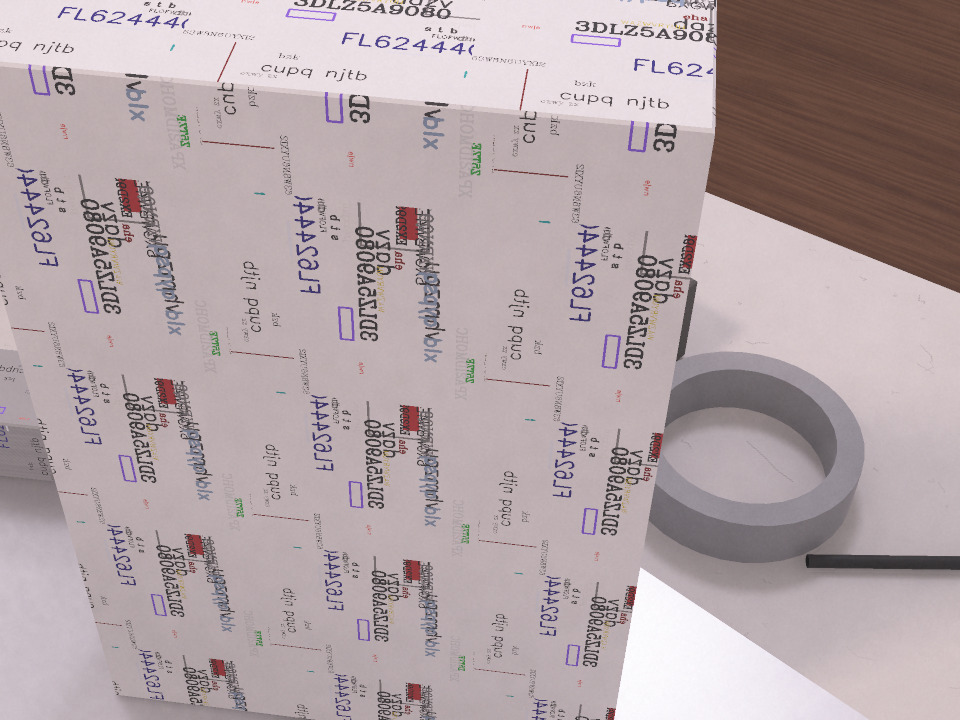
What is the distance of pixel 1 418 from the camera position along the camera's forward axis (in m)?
0.573

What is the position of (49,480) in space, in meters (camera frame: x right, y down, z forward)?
(-0.181, 0.051, 0.593)

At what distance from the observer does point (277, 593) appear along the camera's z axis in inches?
18.24

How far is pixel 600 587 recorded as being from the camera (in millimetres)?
439

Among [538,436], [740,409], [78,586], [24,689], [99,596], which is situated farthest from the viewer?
[740,409]

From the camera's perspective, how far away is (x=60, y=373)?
0.401 metres

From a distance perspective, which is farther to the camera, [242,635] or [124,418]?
[242,635]

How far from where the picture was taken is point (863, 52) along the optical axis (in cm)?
199.2

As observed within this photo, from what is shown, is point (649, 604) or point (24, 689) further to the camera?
point (649, 604)

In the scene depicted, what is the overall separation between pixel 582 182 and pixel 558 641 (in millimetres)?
187

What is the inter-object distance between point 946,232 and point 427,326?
146.6 cm

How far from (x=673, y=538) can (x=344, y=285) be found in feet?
0.860

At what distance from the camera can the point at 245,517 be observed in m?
0.437

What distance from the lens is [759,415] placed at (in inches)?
24.91

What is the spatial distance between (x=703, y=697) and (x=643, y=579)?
0.186ft

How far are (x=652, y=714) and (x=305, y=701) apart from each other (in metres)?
0.128

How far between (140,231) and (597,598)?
0.603ft

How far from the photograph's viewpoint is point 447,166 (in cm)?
33.3

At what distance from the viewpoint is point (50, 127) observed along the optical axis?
1.115 ft

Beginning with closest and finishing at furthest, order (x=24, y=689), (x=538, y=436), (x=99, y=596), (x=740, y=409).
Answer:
(x=538, y=436), (x=99, y=596), (x=24, y=689), (x=740, y=409)

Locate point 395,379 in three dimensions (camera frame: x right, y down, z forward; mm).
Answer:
(-23, 5, 386)

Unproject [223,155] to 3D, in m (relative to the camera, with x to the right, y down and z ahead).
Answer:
(-0.062, -0.049, 0.339)
